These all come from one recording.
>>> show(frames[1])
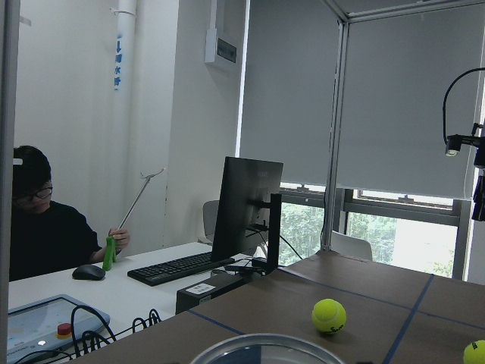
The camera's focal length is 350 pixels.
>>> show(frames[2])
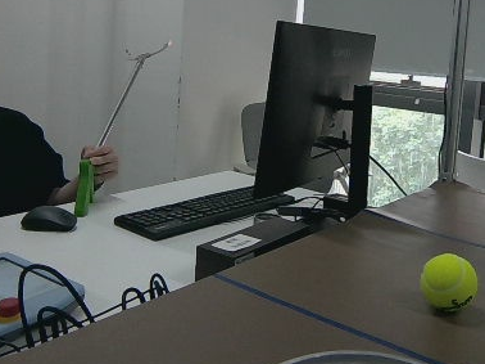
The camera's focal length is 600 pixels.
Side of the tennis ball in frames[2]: right.
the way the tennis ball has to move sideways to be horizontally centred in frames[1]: left.
